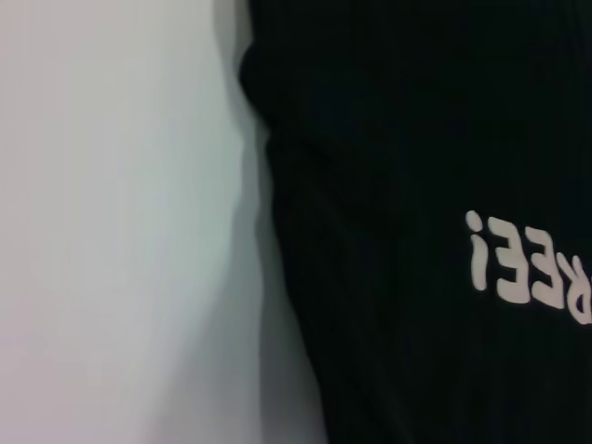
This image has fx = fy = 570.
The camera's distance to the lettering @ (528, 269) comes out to 37cm.
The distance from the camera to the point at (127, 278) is 20cm.
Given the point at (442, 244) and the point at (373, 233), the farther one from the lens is the point at (442, 244).
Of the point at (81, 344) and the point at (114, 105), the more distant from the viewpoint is the point at (114, 105).
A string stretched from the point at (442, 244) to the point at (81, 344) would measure 20cm.
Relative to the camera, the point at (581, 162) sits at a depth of 48cm.
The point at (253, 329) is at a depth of 23cm.
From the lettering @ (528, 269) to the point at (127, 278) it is 27cm.
